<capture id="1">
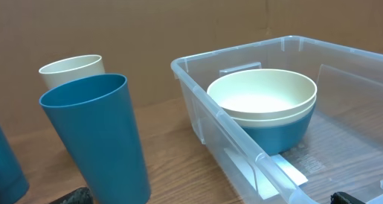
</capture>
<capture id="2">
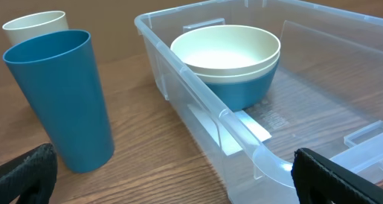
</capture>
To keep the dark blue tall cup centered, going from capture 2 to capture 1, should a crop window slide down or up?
Down.
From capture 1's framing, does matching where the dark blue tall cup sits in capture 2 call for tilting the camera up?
No.
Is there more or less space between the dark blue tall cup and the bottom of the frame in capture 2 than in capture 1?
More.
